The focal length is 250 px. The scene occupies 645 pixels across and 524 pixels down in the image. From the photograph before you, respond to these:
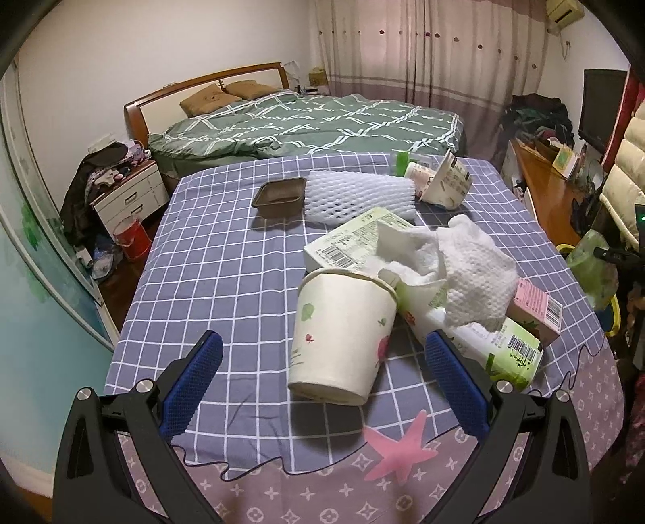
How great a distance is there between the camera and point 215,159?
1129 millimetres

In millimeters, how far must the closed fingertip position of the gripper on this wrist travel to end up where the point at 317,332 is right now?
21

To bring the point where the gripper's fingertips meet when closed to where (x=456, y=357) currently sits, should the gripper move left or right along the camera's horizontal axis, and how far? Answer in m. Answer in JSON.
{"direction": "right", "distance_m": 0.053}

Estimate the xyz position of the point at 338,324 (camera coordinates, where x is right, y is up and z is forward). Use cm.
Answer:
(1.1, -3.7, 15.2)

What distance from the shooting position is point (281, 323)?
215 millimetres

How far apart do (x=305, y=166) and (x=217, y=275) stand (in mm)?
249

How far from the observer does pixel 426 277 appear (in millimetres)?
182

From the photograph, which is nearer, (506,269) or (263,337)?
(506,269)

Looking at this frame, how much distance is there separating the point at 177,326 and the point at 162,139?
195.5 centimetres

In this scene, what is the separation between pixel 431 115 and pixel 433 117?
54mm

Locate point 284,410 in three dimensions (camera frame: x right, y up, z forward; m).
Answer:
(-0.026, -0.107, 0.160)

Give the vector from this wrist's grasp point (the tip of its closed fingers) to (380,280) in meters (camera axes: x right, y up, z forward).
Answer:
(0.044, 0.024, 0.046)

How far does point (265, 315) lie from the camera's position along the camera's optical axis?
22.2 centimetres

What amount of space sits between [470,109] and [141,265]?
134.88 inches

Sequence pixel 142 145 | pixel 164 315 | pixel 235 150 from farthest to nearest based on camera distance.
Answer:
pixel 142 145 > pixel 235 150 > pixel 164 315

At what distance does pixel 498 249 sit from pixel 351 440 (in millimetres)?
180

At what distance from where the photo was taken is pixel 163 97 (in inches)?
56.16

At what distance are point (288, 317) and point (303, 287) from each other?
4.2 cm

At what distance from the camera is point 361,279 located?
0.571 ft

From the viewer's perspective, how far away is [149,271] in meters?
0.274

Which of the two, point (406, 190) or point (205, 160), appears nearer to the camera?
point (406, 190)

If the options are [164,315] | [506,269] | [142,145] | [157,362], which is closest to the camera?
[506,269]

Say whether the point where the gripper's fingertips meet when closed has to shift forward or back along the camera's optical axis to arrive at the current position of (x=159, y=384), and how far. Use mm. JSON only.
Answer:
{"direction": "back", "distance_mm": 66}

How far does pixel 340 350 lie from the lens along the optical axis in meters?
0.140

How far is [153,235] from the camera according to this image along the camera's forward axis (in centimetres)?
153.8

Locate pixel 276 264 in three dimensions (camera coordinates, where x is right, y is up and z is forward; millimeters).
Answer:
(-47, 2, 267)

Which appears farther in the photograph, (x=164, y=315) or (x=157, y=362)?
(x=164, y=315)
